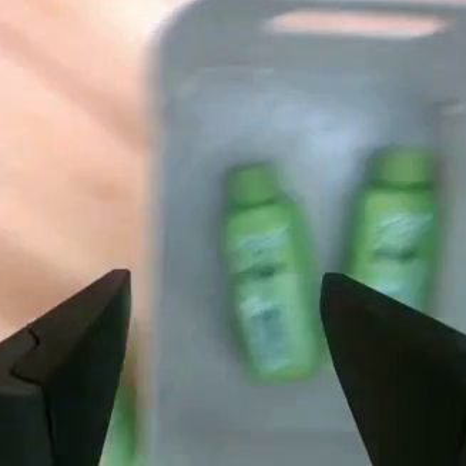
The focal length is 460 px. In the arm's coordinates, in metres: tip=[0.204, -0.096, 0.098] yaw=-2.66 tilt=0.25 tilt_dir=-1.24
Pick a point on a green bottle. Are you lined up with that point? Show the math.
Green bottle: at (265, 238)
Spot straight below the gripper: (195, 224)
Gap right in the picture ≈ 0.027 m
Gap up in the picture ≈ -0.003 m
Picture right, in the arm's axes = (cos(yaw), sin(yaw)) = (cos(-2.66), sin(-2.66)) = (-0.886, -0.463)
Picture up, in the arm's axes = (-sin(yaw), cos(yaw)) = (0.463, -0.886)
Move = gap right × picture right + gap up × picture up = 0.027 × (-0.886, -0.463) + (-0.003) × (0.463, -0.886) = (-0.025, -0.010) m
New position = tip + move = (0.204, -0.096) + (-0.025, -0.010) = (0.179, -0.106) m
Distance to move = √((-0.025)² + (-0.010)²) = 0.027 m
Lined up (within 0.02 m)? 0.027 ≥ 0.02, so no
